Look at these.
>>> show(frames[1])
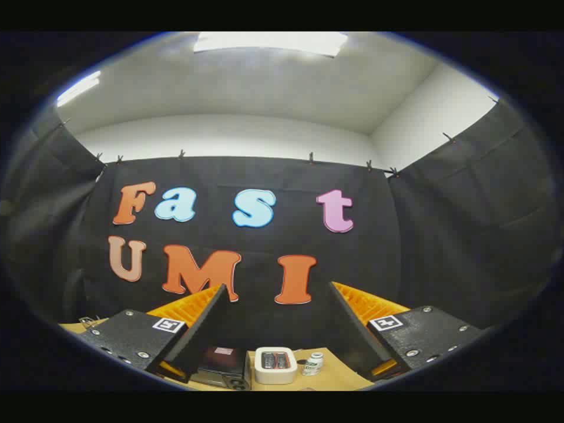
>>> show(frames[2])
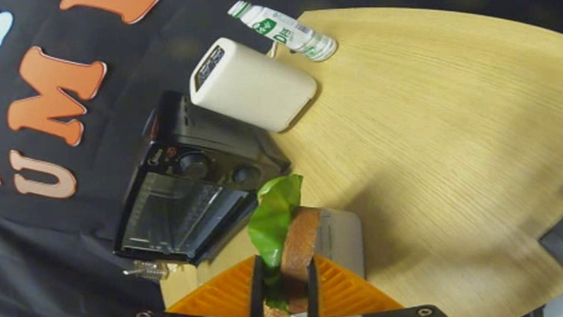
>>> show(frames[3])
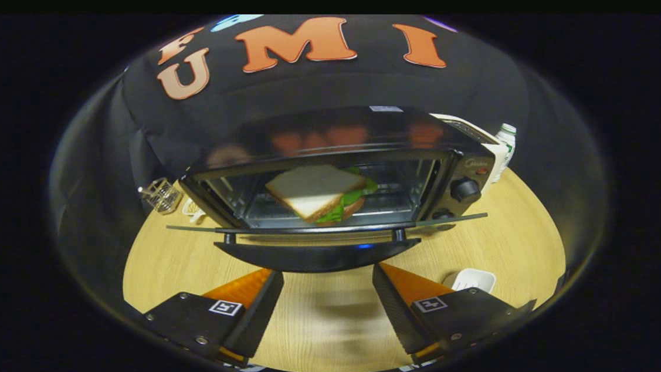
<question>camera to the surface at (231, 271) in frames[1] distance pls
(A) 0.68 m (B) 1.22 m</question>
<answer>A</answer>
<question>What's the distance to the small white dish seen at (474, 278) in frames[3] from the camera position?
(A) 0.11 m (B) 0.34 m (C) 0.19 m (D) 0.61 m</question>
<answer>C</answer>
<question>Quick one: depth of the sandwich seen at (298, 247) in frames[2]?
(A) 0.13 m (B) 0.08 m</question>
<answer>A</answer>
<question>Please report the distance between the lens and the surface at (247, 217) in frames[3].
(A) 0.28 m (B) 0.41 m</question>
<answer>A</answer>
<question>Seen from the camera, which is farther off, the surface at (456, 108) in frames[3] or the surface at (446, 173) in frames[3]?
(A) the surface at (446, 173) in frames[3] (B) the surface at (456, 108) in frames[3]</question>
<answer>B</answer>
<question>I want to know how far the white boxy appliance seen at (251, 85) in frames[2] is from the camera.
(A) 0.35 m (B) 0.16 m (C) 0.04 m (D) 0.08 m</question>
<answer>A</answer>
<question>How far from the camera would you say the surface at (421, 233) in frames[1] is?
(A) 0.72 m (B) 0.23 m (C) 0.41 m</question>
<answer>A</answer>
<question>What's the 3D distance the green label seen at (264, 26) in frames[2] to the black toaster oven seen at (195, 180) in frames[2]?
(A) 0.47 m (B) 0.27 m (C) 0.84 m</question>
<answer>B</answer>
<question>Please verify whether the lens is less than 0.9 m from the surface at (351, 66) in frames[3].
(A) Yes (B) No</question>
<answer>A</answer>
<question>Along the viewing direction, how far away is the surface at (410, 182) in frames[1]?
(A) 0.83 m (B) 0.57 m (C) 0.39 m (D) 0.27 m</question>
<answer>A</answer>
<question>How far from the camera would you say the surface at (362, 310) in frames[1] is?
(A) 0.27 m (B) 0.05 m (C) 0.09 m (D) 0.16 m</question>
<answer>C</answer>
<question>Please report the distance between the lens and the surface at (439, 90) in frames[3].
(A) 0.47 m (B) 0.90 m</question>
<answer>A</answer>
